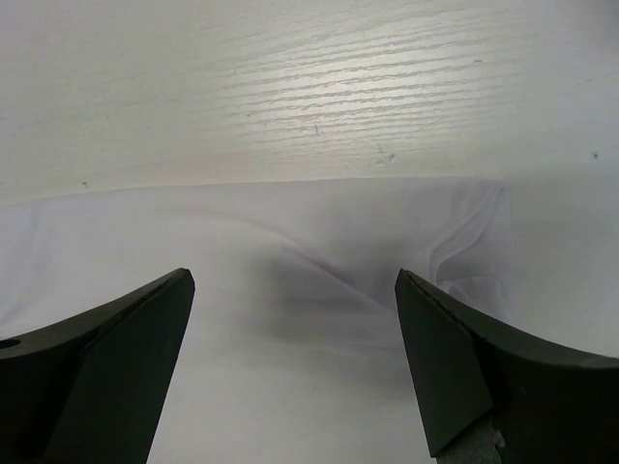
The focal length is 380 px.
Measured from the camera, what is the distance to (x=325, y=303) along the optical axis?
21.5 centimetres

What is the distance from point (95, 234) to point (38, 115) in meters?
0.08

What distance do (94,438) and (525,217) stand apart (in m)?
0.19

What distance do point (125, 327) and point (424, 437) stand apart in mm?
194

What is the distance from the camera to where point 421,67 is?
0.583 feet

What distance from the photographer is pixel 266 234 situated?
214 millimetres

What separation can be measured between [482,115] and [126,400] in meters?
0.18

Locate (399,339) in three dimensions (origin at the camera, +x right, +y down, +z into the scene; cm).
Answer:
(5.0, 5.7, 21.0)

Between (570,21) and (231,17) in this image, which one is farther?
(231,17)

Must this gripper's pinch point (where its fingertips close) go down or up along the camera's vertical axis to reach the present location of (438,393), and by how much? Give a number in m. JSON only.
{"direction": "down", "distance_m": 0.026}

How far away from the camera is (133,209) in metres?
0.23

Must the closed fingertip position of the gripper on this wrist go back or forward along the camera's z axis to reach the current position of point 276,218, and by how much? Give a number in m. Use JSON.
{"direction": "forward", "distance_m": 0.062}

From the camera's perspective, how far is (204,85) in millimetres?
203

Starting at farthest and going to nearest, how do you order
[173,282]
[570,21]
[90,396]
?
[570,21]
[173,282]
[90,396]

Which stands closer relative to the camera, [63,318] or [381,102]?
[381,102]

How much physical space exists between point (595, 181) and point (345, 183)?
0.12 m

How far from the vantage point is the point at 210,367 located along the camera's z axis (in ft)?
0.80

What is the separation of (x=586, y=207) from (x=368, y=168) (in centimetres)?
10.3

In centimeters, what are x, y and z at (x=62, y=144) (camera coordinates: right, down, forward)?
(-15.3, -5.8, 23.2)

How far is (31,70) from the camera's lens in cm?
22.6

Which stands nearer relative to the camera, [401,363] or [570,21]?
[570,21]

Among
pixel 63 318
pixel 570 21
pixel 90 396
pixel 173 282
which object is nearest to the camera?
pixel 90 396

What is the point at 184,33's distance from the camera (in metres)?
0.20

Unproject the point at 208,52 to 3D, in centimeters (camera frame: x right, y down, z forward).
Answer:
(-5.4, -9.8, 19.9)

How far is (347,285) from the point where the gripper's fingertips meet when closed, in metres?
0.07

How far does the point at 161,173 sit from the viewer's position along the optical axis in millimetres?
221

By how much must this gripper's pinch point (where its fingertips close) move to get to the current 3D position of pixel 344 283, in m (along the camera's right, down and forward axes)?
(0.026, 0.009, 0.061)
